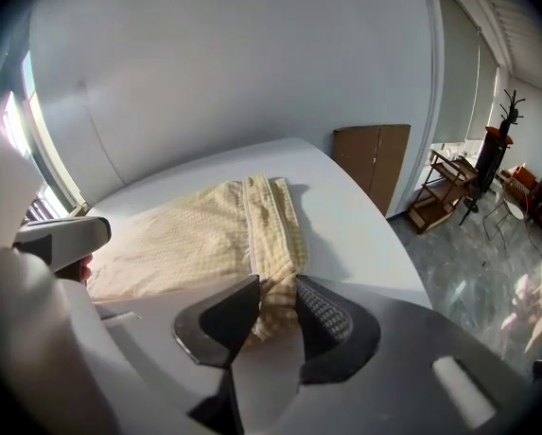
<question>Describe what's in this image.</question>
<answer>A wrist or hand-held camera view of black gripper jaws at a pale yellow cloth on a white table, with a room and some furniture in the background on the right.</answer>
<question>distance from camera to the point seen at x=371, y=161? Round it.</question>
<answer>66 cm</answer>
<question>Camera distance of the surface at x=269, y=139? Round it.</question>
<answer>54 cm</answer>
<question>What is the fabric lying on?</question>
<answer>It's lying on a white table.</answer>
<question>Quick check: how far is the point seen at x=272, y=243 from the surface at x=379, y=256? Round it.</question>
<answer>11 cm</answer>
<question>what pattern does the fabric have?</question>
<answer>small checks, waffle-like</answer>
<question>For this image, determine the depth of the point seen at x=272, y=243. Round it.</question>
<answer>13 cm</answer>
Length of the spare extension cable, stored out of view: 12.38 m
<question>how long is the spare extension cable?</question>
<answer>12.38 m</answer>
